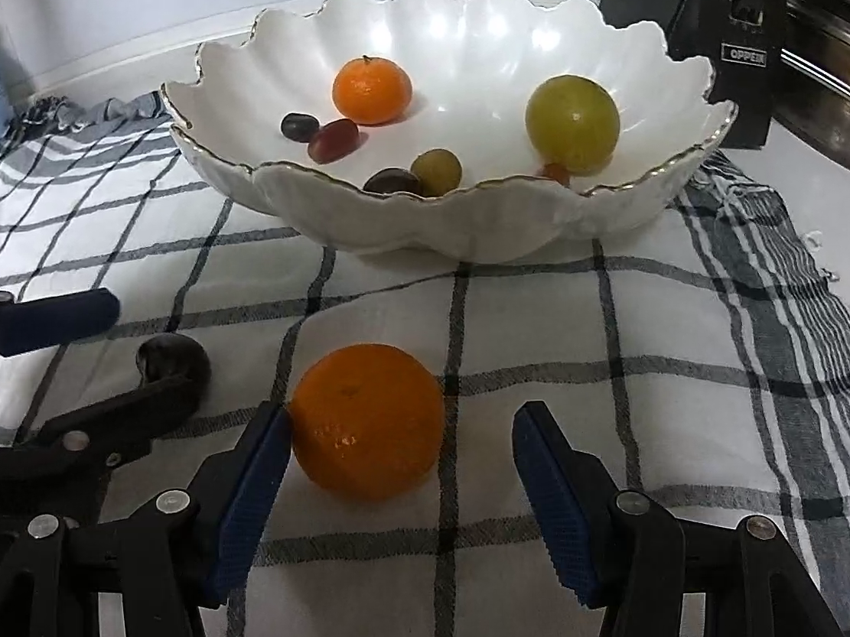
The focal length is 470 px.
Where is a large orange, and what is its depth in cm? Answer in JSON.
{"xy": [368, 418], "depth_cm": 11.8}
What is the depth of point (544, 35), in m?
0.290
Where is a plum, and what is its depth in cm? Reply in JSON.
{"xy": [173, 361], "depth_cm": 14.8}
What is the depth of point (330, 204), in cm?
13.8
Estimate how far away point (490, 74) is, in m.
0.308
